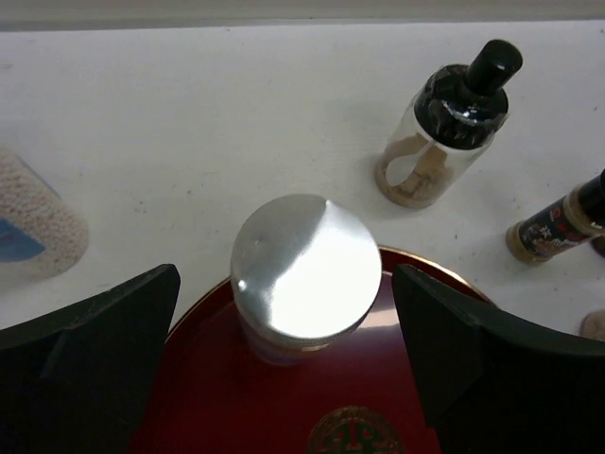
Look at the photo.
Question: does the round dark red tray at (217,396) sit closer to the lens than the white shaker at (305,269) does
Options: Yes | No
Answer: No

Question: Verify: pixel (140,130) has smaller depth from the camera than pixel (206,353).
Options: Yes | No
Answer: No

Question: Estimate, in the real 3D scene, the distance from the white shaker at (305,269) to the round dark red tray at (217,396).
Options: 8 cm | 16 cm
Answer: 16 cm

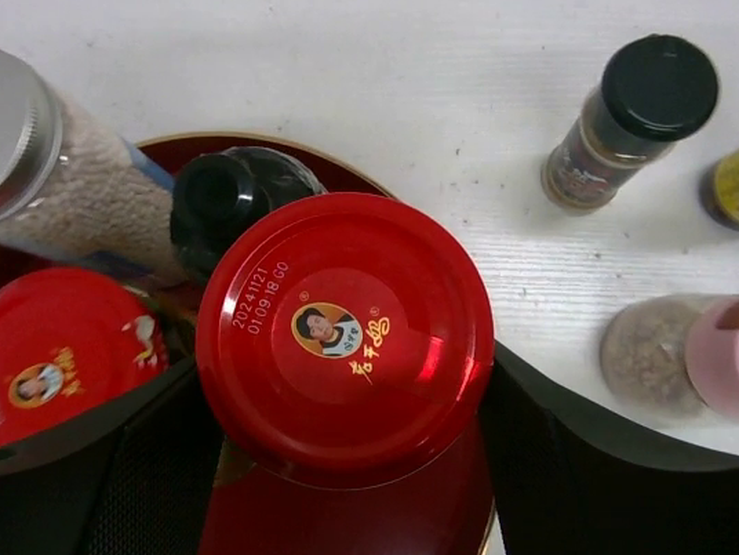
Question: does the round red-lidded jar at (341,318) sit closer to the lens than the white counter at (383,54) does
Options: No | Yes
Answer: Yes

Question: Verify: pixel (696,196) has smaller depth from the camera than the black-capped dark bottle at (224,199).
Options: Yes | No
Answer: No

Question: Estimate, in the real 3D scene, the distance from the round red-lidded jar at (341,318) to the silver-capped white shaker at (10,149).
Options: 11 cm | 17 cm | 8 cm | 5 cm
Answer: 11 cm

